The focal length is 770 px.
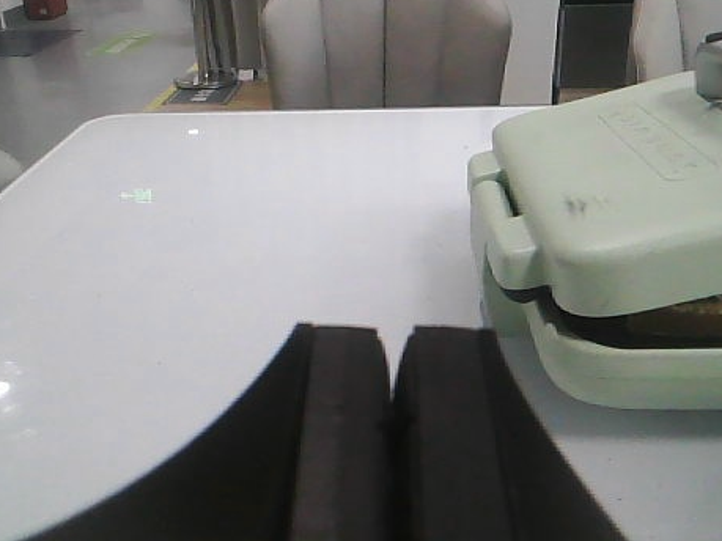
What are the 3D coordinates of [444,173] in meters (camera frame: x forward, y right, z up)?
(0.717, 0.078, 0.091)

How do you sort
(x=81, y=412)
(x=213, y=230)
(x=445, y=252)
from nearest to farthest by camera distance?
1. (x=81, y=412)
2. (x=445, y=252)
3. (x=213, y=230)

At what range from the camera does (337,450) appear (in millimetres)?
88

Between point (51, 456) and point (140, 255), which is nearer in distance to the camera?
point (51, 456)

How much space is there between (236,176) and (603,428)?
44.5cm

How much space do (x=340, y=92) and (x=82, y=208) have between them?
0.98 meters

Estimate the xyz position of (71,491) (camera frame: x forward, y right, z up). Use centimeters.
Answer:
(37.7, -13.4, -10.1)

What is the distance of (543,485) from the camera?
82mm

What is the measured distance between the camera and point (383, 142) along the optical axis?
0.80 m

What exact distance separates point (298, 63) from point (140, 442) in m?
1.18

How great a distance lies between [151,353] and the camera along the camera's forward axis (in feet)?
1.55

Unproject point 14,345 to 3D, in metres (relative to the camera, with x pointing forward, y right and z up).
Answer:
(0.487, -0.209, -0.044)

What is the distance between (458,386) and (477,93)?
58.16 inches

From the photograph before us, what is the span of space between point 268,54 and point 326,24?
15.1cm

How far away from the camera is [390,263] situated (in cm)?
56.4

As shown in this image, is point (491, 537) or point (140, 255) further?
point (140, 255)

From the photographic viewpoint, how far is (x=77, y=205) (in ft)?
2.23

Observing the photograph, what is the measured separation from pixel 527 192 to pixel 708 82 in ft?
0.46

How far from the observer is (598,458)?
37.7cm

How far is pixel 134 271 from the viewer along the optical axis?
0.57 metres

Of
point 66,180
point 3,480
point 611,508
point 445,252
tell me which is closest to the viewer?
point 611,508

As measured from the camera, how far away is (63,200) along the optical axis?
687 millimetres

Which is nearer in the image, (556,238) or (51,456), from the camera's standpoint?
(556,238)
